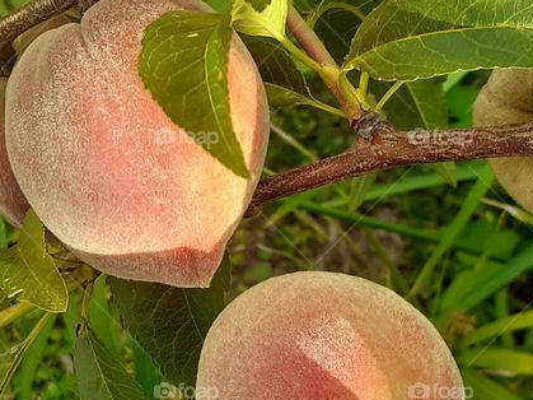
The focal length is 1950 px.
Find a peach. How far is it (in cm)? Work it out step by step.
Pixel: (127, 147)
Opposite edges: (65, 26), (199, 287)
Apparent span = √((199 − 65)² + (287 − 26)²) = 293 px
Real span ≈ 6.9 cm
Distance from the camera = focal length × real span / apparent span = 1950 × 6.9 / 293 = 45.9 cm
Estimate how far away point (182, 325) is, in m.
0.563
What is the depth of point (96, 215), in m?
0.459
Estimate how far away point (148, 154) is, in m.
0.451
